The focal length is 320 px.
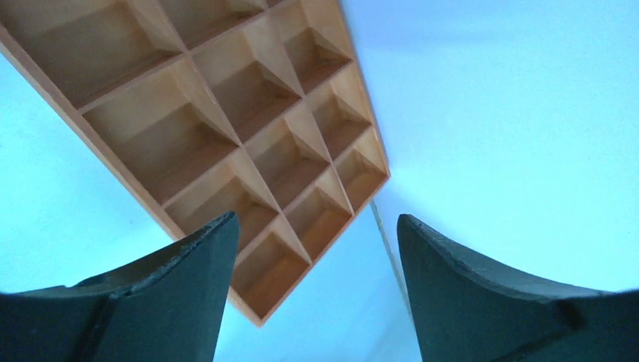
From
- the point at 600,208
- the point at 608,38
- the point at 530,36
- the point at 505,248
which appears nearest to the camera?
the point at 608,38

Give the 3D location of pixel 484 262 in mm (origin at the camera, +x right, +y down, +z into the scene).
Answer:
(44, 22, 88)

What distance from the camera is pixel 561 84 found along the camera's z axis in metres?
0.258

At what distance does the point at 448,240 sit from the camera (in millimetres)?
107

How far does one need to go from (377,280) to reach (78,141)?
49.3cm

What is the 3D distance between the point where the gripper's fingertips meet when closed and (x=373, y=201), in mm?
389

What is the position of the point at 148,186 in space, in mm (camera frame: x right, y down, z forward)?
(-145, 4, 269)

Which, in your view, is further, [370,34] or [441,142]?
[441,142]

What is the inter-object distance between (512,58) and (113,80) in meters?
0.319

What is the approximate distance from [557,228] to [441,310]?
0.325 metres

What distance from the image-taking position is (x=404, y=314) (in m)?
0.690

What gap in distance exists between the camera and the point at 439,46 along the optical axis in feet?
0.995

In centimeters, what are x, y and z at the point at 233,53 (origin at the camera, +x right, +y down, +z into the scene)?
(-8.3, -12.2, 30.5)

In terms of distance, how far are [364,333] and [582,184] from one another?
0.430 m

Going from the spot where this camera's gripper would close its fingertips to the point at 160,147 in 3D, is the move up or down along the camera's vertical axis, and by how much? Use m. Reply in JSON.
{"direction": "up", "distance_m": 0.047}

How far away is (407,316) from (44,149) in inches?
27.19

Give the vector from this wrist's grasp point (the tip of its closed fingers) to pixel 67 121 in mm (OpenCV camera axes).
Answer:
(-160, -56, 55)

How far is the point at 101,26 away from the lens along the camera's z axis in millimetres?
232

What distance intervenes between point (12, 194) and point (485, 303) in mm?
288

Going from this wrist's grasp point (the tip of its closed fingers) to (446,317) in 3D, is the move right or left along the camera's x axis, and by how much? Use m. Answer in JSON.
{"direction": "right", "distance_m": 0.039}

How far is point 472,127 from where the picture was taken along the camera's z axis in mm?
334

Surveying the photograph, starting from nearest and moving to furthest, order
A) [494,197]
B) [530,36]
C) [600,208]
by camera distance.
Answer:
[530,36] < [600,208] < [494,197]

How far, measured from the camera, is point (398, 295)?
25.78 inches

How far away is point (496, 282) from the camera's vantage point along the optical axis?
0.236 feet

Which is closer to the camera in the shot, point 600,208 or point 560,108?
point 560,108

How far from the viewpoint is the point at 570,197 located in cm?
31.2

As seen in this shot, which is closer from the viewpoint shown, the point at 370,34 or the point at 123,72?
the point at 123,72
